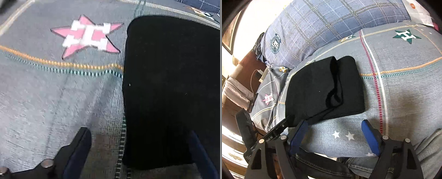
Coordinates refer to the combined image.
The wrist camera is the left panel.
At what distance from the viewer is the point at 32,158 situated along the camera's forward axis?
5.25 inches

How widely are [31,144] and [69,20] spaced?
0.615ft

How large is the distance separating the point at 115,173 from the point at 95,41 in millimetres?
157

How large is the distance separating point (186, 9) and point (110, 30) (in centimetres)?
24.5

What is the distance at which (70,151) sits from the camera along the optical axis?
89mm

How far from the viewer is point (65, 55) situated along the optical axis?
0.195 meters

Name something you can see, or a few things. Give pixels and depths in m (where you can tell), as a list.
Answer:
- grey star-patterned bedspread (30, 95): 0.162 m
- pants (188, 87)

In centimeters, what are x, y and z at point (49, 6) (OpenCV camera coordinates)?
(-12.0, -15.2, 27.4)

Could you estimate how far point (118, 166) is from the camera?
0.447ft

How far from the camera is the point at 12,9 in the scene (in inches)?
10.69

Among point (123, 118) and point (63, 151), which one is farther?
point (123, 118)

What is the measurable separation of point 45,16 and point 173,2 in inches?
11.93

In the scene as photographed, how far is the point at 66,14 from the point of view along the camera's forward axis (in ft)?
0.828

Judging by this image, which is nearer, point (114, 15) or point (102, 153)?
point (102, 153)

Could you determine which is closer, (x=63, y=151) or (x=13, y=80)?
(x=63, y=151)

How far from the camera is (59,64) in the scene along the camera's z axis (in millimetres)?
186

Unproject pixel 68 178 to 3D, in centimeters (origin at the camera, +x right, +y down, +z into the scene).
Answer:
(-2.2, 4.4, 7.4)

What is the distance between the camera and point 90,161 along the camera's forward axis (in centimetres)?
13.8
